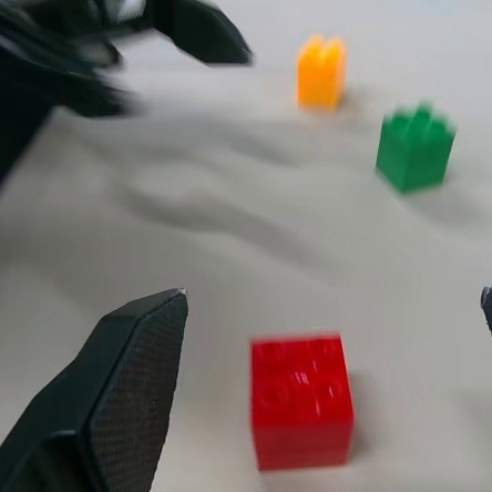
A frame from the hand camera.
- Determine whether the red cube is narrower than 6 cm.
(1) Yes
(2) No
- (1) Yes
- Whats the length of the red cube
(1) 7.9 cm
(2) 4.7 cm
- (2) 4.7 cm
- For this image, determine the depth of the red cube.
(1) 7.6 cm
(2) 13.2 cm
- (2) 13.2 cm
